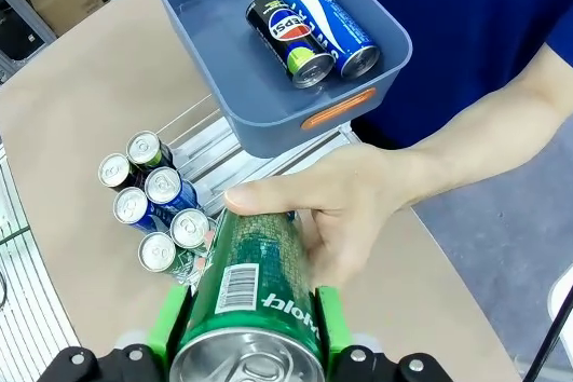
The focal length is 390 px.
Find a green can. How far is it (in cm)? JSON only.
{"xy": [247, 372], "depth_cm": 10.7}
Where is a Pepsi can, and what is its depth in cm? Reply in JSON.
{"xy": [355, 53], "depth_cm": 37.8}
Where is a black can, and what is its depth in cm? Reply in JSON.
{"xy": [307, 62], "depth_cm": 38.0}
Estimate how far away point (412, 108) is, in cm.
55.9
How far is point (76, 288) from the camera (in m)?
0.65
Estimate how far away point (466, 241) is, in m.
1.42
